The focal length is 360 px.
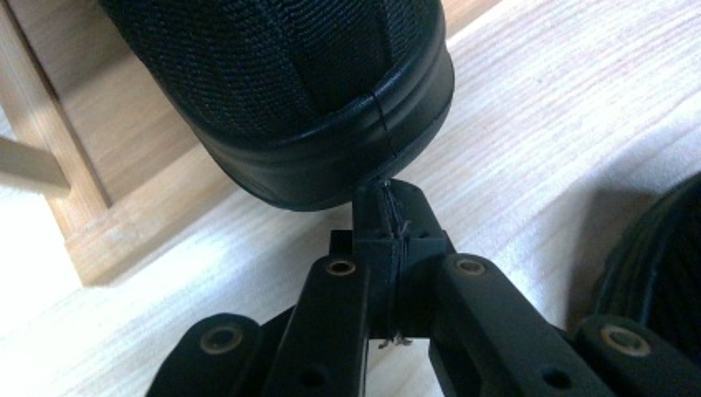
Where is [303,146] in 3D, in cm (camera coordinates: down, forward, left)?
(-1.4, 9.5, 1.2)

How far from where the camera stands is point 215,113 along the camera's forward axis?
87 mm

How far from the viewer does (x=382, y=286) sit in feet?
0.266

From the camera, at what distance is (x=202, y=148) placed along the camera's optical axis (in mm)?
137

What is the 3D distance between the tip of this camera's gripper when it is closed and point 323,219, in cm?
2.8

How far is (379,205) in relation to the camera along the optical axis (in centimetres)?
9.0

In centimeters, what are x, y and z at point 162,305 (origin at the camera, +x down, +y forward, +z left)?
(4.0, 13.4, 7.1)

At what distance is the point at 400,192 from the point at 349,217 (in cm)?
3.8

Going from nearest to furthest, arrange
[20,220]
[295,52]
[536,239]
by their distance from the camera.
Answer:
[295,52] < [536,239] < [20,220]

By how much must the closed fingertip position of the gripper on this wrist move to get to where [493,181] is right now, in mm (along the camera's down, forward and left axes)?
(-14, 15, -42)

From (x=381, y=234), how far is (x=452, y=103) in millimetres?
78

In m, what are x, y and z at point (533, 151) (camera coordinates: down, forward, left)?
(-0.017, 0.129, -0.066)

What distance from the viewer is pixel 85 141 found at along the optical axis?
0.148 m

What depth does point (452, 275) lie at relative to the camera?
0.072m

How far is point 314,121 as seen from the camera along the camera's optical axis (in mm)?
91

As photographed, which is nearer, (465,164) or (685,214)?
(685,214)

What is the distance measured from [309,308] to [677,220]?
9.3 cm

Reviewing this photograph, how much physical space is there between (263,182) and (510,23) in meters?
0.114

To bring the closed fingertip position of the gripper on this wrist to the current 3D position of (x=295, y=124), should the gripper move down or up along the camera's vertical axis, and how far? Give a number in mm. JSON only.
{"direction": "up", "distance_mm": 26}

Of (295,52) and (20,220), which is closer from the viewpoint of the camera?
(295,52)

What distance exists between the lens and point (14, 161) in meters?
0.123

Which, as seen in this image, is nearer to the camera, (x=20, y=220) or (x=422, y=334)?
(x=422, y=334)

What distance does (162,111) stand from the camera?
146mm

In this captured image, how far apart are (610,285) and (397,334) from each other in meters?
0.066

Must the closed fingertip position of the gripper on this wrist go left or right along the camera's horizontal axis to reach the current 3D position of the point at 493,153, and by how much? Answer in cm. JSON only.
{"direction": "right", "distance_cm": 4.3}

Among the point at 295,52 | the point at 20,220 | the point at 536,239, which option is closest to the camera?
the point at 295,52

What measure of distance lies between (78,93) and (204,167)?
0.073m
